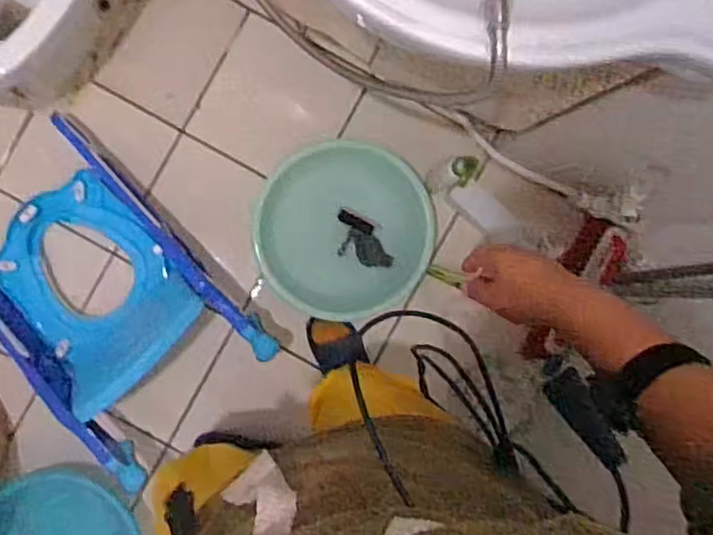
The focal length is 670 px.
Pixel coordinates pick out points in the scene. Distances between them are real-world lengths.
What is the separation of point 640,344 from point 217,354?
1144 mm

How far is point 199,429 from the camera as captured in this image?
1527mm

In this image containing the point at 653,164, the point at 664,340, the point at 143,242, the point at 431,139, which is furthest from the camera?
the point at 431,139

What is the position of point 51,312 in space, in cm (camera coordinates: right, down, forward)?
(-68.8, 10.2, 143.1)

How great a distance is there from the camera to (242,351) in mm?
1535

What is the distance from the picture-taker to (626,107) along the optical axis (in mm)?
1259

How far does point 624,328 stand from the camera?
0.540m

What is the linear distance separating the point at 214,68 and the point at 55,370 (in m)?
0.771

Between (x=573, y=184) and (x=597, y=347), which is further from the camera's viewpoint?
(x=573, y=184)

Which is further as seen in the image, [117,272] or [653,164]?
[117,272]

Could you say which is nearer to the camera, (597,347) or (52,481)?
(597,347)

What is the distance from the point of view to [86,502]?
146.8 cm

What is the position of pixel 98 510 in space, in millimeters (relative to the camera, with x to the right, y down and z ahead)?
(-587, 547, 1471)

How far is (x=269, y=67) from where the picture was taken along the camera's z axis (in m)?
1.540

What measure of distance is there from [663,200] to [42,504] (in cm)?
139.9

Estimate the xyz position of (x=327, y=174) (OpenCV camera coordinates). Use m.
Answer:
(-0.071, -0.206, 1.472)

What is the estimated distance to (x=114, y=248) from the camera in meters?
1.511

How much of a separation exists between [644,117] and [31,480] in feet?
4.733

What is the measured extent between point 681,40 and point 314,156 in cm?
84.2

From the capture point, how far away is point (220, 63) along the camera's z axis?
5.029 ft

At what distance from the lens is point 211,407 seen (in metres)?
1.534

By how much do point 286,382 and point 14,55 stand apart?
89.0cm

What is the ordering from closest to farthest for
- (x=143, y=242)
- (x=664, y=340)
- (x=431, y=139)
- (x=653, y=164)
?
(x=664, y=340), (x=653, y=164), (x=143, y=242), (x=431, y=139)
